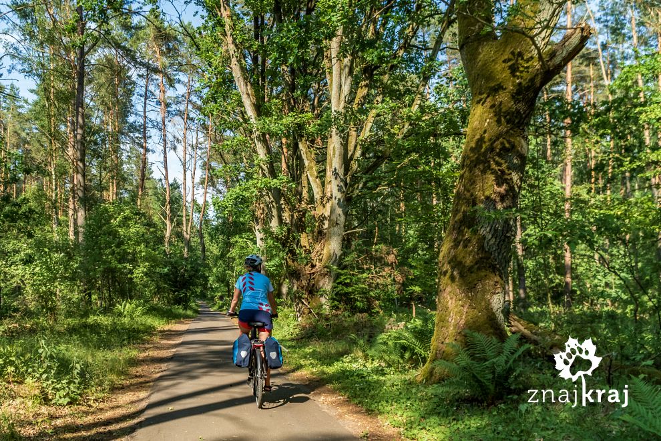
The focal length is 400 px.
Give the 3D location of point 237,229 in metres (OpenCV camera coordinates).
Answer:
(-7.48, 0.72, 32.34)

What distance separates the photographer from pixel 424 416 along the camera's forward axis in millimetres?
4832

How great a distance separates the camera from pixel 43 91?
23.9 m

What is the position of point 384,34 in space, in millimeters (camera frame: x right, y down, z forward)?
(1470, -5022, 10875)

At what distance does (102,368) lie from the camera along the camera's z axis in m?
6.80

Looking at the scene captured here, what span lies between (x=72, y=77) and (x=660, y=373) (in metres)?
24.0

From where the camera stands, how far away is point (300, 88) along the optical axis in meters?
13.7

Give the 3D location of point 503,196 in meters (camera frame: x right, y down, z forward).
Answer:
(2.42, -0.33, 5.65)

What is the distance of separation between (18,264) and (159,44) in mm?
22964

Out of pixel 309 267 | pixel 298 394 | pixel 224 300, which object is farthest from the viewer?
pixel 224 300

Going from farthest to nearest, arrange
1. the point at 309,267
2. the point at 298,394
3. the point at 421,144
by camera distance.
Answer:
the point at 309,267 → the point at 421,144 → the point at 298,394

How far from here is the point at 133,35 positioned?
64.8 ft

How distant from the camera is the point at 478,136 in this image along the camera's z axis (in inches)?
231

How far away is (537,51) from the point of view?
5.42m

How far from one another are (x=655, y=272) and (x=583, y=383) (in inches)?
124

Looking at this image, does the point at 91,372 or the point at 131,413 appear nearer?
the point at 131,413

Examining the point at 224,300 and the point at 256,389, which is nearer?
the point at 256,389

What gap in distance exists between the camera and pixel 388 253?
12.1 metres

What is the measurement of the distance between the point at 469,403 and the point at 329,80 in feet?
35.8

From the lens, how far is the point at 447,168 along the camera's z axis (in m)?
11.3

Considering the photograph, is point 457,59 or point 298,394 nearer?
point 298,394

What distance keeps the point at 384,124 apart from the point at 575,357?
871cm

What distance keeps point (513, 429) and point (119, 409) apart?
4898mm
